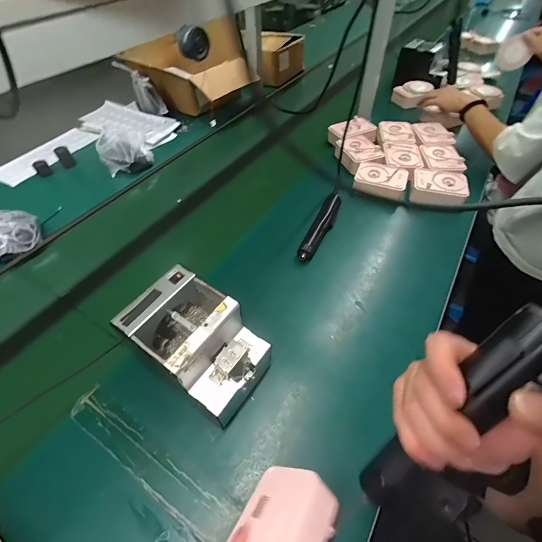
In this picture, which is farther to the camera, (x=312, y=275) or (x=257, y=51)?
(x=257, y=51)

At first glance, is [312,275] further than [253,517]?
Yes

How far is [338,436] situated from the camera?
17.76 inches

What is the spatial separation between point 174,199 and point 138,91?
43.5 centimetres

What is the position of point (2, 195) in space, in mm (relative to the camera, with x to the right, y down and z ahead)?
(-743, -208, 836)

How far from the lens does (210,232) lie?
0.828m

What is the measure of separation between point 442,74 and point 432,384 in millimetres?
1292

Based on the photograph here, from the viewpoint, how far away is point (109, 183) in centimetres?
86.0

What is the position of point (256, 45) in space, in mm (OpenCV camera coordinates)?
(-52, -796, 1069)

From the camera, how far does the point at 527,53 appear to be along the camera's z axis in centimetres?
95.0

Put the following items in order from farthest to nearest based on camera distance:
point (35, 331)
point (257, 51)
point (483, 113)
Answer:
point (257, 51) → point (483, 113) → point (35, 331)

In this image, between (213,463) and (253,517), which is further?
(213,463)

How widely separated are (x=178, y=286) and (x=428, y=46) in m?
1.314

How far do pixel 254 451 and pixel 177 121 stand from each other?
3.433 ft

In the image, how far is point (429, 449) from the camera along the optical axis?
20.8 centimetres

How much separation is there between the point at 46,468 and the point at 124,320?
27.2 centimetres

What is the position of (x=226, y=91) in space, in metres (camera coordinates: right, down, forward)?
(-0.153, -0.620, 1.046)

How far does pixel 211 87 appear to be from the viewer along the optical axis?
102.1 cm

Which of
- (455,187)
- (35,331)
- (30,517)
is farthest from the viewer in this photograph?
(455,187)

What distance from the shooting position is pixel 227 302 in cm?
41.9

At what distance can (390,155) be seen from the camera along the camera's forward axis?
0.845 metres

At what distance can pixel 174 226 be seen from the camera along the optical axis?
2.721 feet

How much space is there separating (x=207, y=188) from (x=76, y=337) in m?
0.450
